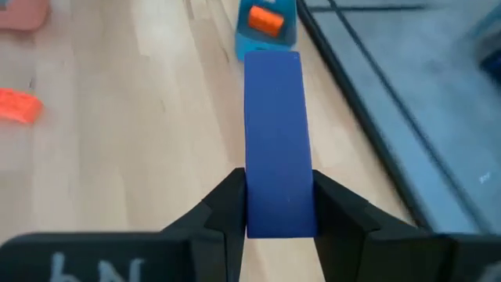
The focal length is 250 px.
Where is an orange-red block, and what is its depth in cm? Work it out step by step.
Pixel: (21, 106)
Opposite edges: (16, 120), (22, 92)
Size in pixels = √((22 - 16)² + (120 - 92)²) = 29 px
Physical size ≈ 3.5 cm
Depth = focal length × physical size / size in pixels = 250 × 3.5 / 29 = 30.2 cm
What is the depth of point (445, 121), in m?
1.826
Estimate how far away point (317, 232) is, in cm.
8.6
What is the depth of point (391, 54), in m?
2.050
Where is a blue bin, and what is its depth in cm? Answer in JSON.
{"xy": [247, 38], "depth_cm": 39.7}
